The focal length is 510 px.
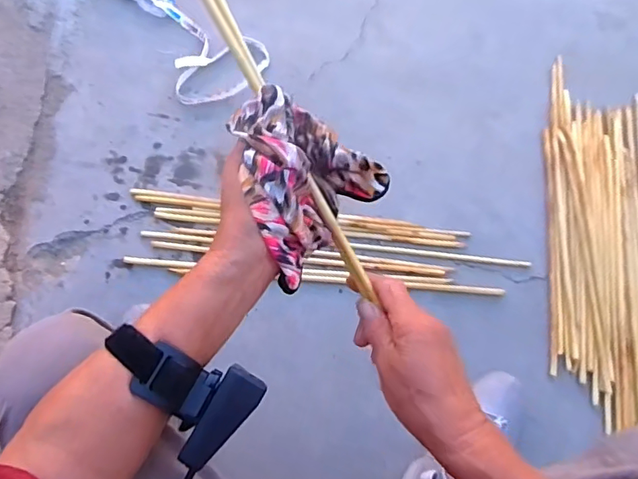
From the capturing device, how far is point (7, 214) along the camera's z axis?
773 mm

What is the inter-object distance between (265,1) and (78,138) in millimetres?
437

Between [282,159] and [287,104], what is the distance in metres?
0.051

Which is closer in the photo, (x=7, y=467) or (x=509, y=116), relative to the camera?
(x=7, y=467)

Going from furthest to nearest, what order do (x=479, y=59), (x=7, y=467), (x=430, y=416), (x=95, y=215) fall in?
1. (x=479, y=59)
2. (x=95, y=215)
3. (x=430, y=416)
4. (x=7, y=467)

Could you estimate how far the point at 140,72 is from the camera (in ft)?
2.850

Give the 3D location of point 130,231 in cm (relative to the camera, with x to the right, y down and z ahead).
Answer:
(-30.6, -1.3, 78.5)

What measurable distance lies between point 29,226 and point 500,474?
2.459 feet

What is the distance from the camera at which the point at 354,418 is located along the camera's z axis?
0.752 metres

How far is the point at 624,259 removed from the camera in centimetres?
86.2

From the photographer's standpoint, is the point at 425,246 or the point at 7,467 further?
the point at 425,246

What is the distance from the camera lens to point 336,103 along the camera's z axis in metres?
0.920

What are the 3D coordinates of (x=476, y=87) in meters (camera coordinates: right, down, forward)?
(0.272, -0.269, 0.965)

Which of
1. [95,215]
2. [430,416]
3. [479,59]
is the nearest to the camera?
[430,416]

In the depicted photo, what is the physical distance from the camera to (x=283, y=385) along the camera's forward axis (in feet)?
2.543

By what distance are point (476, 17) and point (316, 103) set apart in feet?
1.188

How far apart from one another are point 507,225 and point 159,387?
2.356 feet

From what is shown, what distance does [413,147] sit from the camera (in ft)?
3.020

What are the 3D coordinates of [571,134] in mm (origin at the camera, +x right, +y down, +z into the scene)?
(414, -176, 934)

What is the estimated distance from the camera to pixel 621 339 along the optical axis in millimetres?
817

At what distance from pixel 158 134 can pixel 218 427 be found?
0.633m

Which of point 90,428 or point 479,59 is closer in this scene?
point 90,428

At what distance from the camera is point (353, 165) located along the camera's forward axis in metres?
0.389
